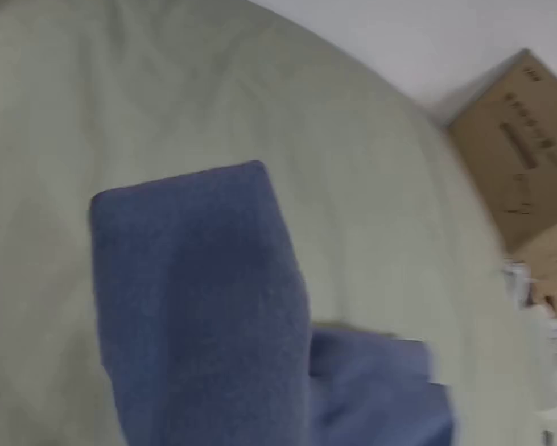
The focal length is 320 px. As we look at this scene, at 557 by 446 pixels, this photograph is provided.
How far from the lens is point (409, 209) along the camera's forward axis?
47.5 centimetres

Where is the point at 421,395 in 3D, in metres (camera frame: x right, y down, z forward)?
(0.148, 0.160, 0.270)

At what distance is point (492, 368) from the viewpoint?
16.07 inches

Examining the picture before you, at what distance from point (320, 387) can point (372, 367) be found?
0.202 ft

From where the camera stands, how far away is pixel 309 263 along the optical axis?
0.952 feet

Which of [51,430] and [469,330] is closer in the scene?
[51,430]

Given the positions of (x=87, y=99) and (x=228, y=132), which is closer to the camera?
(x=87, y=99)

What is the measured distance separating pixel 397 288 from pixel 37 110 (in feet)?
1.345

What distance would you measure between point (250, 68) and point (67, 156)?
1.102ft

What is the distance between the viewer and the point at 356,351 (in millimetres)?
255

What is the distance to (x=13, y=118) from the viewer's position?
0.215 m

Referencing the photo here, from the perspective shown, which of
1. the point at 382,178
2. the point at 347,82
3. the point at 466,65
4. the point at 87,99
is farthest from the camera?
the point at 466,65

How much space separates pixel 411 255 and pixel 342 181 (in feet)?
0.426

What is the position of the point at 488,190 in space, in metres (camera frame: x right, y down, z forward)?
(0.712, -0.139, 0.971)

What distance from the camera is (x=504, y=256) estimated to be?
2.328 ft

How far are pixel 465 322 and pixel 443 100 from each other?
971 millimetres

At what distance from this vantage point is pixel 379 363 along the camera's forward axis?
264 mm

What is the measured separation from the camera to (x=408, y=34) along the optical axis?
0.901m

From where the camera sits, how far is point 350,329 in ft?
0.899

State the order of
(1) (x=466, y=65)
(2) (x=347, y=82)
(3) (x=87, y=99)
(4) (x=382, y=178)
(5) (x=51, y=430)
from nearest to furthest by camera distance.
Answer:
(5) (x=51, y=430) → (3) (x=87, y=99) → (4) (x=382, y=178) → (2) (x=347, y=82) → (1) (x=466, y=65)

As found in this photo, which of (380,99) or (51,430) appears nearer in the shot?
(51,430)

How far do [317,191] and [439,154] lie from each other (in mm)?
585

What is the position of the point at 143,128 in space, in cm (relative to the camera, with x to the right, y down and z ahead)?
(-12.2, -9.3, 28.1)
